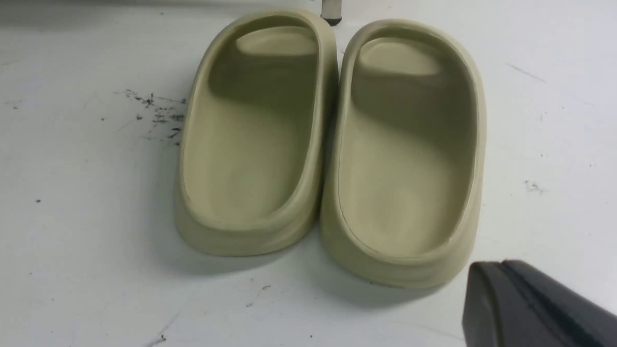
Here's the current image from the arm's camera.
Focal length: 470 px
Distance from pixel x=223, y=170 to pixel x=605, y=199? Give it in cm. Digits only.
24.8
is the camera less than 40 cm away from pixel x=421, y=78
yes
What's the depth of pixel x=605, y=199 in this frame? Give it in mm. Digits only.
307
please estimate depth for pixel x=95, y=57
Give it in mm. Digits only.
442
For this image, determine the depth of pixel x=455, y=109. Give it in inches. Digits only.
12.4
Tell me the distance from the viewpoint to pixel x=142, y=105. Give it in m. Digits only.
0.384
